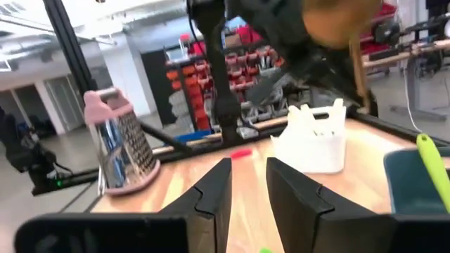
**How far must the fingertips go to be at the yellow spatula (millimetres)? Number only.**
278

